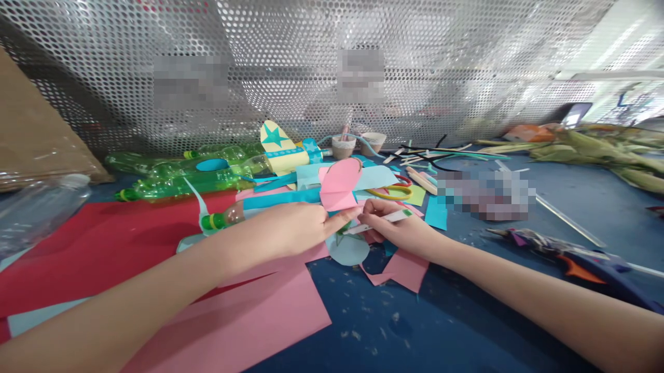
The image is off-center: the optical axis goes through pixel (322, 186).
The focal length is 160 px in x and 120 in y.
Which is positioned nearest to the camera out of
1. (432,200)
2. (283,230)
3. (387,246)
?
(283,230)

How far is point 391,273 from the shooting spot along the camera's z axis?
0.655ft

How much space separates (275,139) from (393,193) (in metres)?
0.338

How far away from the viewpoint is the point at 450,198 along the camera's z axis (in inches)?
13.55

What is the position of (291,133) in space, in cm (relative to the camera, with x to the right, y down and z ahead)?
(-17.8, -40.5, 93.4)

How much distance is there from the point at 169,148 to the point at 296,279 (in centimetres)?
69.8

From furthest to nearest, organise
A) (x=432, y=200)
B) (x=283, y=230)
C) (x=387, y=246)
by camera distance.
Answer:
(x=432, y=200) > (x=387, y=246) > (x=283, y=230)

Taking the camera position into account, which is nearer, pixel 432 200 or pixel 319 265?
pixel 319 265

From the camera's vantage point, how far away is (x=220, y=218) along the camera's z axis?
0.232 meters

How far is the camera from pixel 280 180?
0.382 metres

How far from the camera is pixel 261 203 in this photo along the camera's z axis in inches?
8.92

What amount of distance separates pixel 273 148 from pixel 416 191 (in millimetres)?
347

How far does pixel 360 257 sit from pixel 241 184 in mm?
302

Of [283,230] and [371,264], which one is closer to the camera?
[283,230]

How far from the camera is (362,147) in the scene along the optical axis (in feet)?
1.696

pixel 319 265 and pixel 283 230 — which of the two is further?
pixel 319 265

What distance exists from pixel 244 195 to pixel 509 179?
0.573 meters

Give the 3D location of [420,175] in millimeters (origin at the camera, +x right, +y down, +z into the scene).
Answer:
(230, -34, 386)

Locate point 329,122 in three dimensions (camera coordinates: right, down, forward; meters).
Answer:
(0.035, -0.482, 0.919)

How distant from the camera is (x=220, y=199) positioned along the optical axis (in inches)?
12.01

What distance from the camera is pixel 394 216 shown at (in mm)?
202

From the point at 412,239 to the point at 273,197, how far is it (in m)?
0.187

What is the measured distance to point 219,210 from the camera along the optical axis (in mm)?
259
